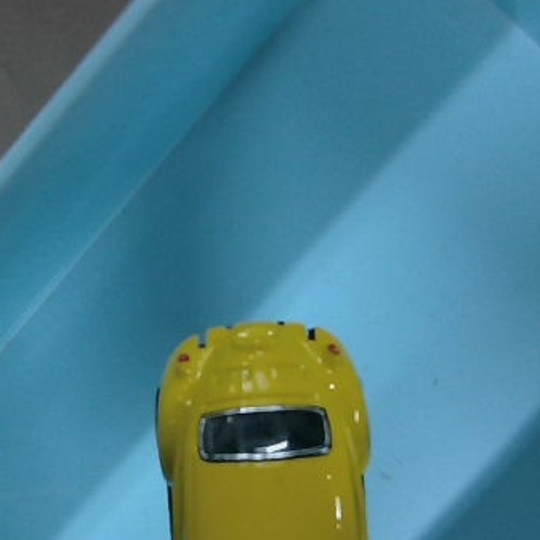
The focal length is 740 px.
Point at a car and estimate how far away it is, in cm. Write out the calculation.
Pixel: (263, 415)
Edge pixels: (170, 518), (364, 515)
Apparent size = sqrt((364 - 170)^2 + (518 - 515)^2) = 194 px
Physical size ≈ 4.1 cm
Depth = focal length * physical size / apparent size = 740 * 4.1 / 194 = 15.6 cm
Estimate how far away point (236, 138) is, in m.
0.258
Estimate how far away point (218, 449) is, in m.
0.151
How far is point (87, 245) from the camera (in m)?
0.263
